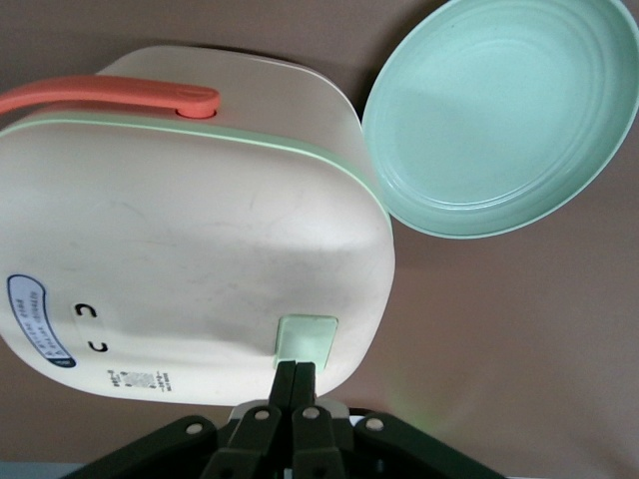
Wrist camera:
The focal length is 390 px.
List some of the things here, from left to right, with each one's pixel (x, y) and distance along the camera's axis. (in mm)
white lunch box: [156, 253]; 141 mm
mint green plate: [489, 117]; 295 mm

